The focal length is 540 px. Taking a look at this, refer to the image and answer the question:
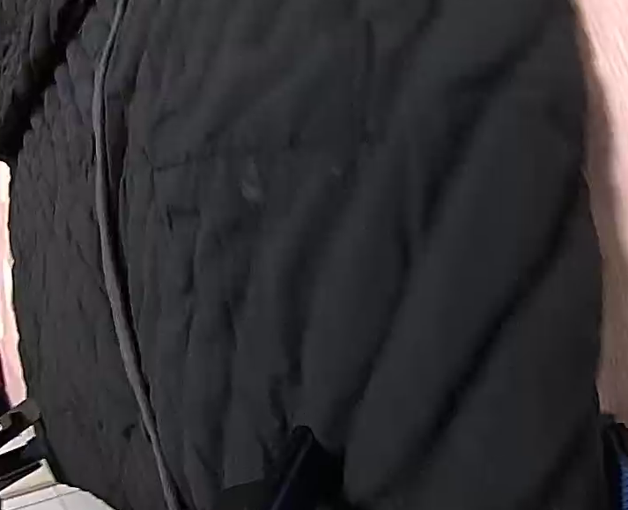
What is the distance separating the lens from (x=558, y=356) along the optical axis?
89mm

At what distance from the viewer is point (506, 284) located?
0.09 meters

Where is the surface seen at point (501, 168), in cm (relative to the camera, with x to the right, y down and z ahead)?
(3.3, -1.6, 9.3)

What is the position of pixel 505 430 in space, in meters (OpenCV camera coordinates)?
(0.035, 0.033, 0.093)

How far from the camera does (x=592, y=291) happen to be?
0.289 ft

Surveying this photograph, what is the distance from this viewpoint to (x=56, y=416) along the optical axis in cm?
38.6

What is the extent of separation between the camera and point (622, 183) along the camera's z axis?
0.10 meters

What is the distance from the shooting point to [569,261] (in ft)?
0.29

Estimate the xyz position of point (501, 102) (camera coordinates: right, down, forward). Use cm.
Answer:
(3.6, -3.1, 10.0)

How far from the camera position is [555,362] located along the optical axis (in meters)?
0.09

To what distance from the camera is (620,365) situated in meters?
0.10

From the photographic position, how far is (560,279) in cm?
9.0
